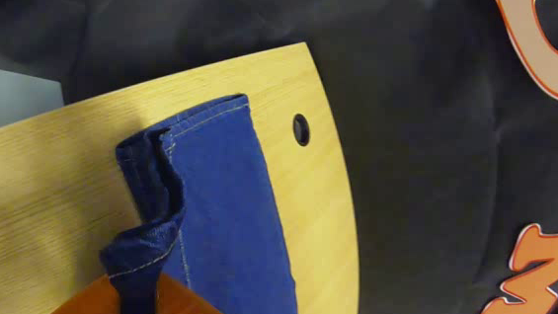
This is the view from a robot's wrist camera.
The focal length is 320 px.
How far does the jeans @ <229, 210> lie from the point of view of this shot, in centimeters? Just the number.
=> 39.4
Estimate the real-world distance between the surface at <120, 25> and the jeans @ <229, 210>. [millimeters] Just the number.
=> 610
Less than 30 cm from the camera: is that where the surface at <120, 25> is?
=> no
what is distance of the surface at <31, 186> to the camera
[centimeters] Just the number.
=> 19.6
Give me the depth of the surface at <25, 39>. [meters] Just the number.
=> 0.635
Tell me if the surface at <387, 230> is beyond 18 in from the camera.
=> yes
